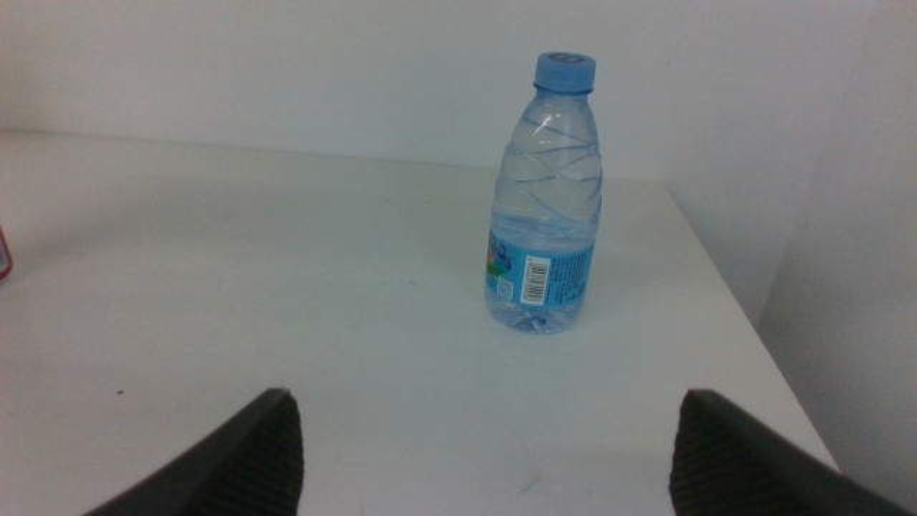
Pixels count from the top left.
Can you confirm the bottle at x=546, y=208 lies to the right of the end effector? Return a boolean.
True
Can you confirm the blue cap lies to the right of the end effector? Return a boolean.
True
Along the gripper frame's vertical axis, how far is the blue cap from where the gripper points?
4.3cm up
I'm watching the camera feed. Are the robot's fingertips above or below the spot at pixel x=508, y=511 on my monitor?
Above
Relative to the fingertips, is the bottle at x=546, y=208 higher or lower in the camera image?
Higher
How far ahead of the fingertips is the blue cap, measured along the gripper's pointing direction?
Approximately 26.2cm
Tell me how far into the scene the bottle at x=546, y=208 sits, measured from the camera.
Approximately 37.3cm
